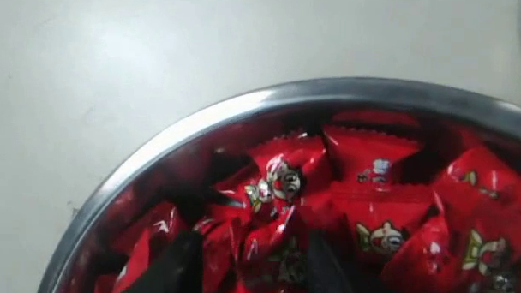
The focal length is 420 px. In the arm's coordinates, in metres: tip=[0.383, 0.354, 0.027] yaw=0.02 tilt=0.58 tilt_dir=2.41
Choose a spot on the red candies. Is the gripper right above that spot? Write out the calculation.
Red candies: at (361, 217)
Going straight down, the gripper lands at: (281, 246)
Gap right in the image ≈ 0.025 m
Gap up in the image ≈ 0.011 m
Image right, in the arm's axes = (cos(yaw), sin(yaw)) = (cos(0.02), sin(0.02)) = (1.000, 0.020)
Image up, in the arm's axes = (-sin(yaw), cos(yaw)) = (-0.020, 1.000)
Move = gap right × image right + gap up × image up = 0.025 × (1.000, 0.020) + 0.011 × (-0.020, 1.000) = (0.025, 0.011) m
New position = tip + move = (0.383, 0.354) + (0.025, 0.011) = (0.408, 0.365) m
Distance to move = √(0.025² + 0.011²) = 0.027 m
Lined up (within 0.02 m)? 0.027 ≥ 0.02, so no
